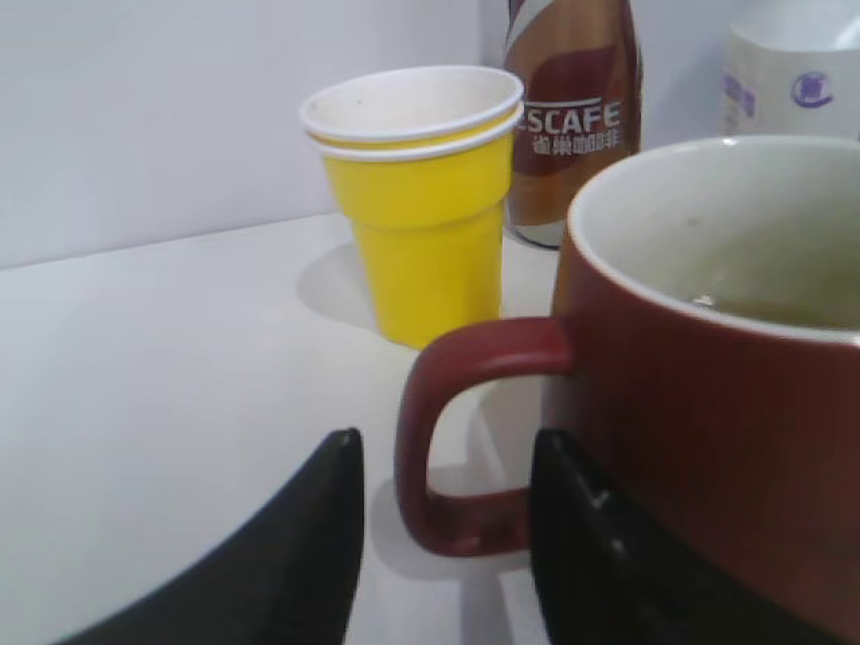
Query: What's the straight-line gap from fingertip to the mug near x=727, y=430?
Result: 5.1 cm.
